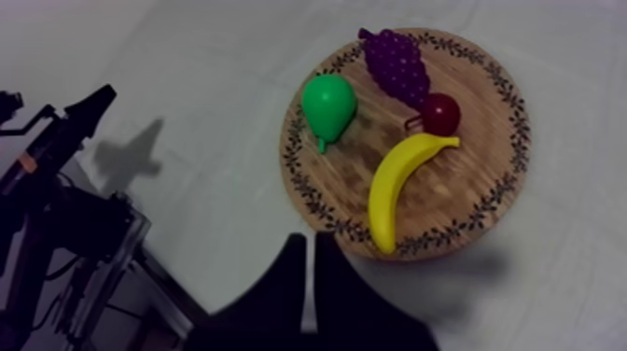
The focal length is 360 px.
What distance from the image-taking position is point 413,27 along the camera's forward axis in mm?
470

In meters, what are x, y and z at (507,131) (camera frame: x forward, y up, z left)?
(0.373, 0.052, -0.208)

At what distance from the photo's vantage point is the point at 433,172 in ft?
1.290

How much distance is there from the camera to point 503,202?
348mm

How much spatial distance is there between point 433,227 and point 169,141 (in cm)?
41.3

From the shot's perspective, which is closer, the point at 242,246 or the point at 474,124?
the point at 474,124

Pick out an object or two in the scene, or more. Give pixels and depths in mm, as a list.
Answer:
- tabletop (205, 149): 508 mm
- wooden board (494, 201): 352 mm
- banana (396, 187): 371 mm

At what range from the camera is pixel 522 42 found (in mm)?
412

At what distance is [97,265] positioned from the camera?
0.467 m

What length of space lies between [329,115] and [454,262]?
0.704 ft

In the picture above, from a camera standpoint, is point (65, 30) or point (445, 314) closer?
point (445, 314)

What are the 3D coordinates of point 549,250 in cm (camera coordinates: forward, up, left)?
(32.6, -7.8, -23.9)

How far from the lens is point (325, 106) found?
1.345 feet

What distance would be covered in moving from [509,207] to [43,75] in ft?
3.045

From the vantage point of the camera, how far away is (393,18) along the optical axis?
0.487 m

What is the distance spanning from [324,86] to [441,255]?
0.228 m

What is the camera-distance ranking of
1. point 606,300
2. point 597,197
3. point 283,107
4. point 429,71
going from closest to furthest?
point 606,300
point 597,197
point 429,71
point 283,107

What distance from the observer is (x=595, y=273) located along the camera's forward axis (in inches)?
11.80
